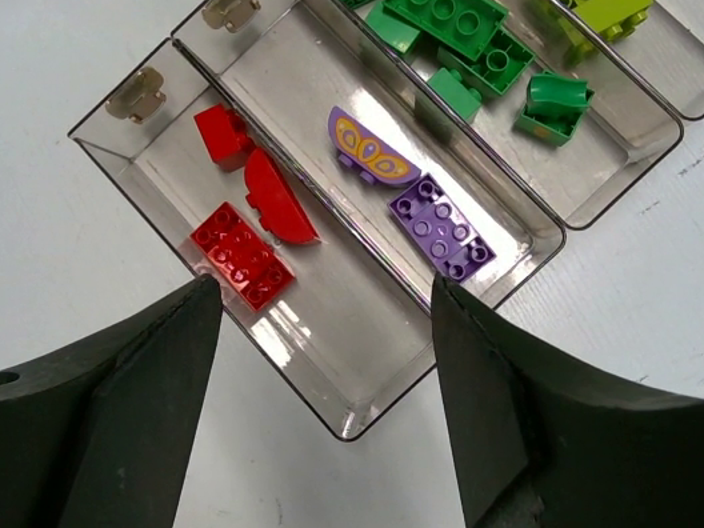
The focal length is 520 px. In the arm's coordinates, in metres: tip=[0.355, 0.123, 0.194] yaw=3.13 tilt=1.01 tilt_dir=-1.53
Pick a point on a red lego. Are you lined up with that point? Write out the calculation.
Red lego: pixel (271, 196)
Where the gripper would land, going straight down: (360, 291)
Error right in the picture ≈ -0.051 m
Error up in the picture ≈ 0.054 m
Picture right, in the arm's axes = (cos(yaw), sin(yaw)) = (cos(3.13), sin(3.13)) = (-1.000, 0.012)
Picture up, in the arm's axes = (-sin(yaw), cos(yaw)) = (-0.012, -1.000)
Move = error right · picture right + error up · picture up = -0.051 · (-1.000, 0.012) + 0.054 · (-0.012, -1.000) = (0.050, -0.055) m
Target = tip + move = (0.355, 0.123) + (0.050, -0.055) = (0.405, 0.068) m
Length of the move = √(0.050² + (-0.055)²) = 0.074 m
Lined up (within 0.02 m)? 0.074 ≥ 0.02, so no
